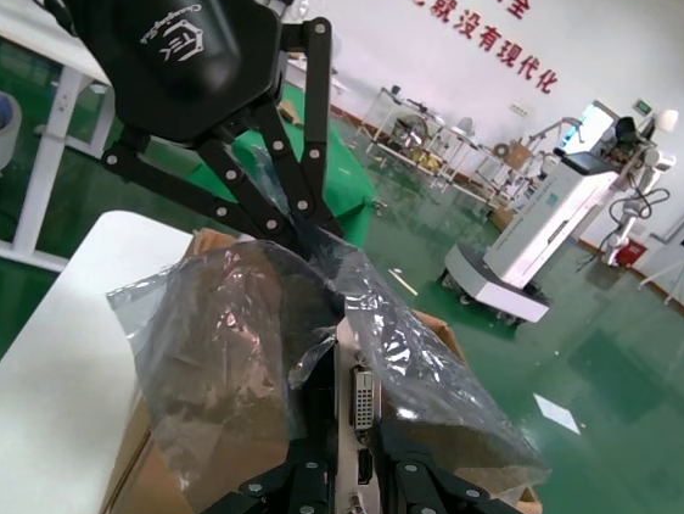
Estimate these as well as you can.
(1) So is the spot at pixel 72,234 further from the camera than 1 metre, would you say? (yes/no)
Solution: Yes.
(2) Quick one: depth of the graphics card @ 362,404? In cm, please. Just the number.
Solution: 15
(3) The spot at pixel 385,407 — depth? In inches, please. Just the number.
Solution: 6
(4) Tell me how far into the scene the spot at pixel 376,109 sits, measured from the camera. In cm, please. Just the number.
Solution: 574
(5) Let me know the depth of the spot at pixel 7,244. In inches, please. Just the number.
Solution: 60
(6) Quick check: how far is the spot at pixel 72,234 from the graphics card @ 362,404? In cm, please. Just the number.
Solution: 194
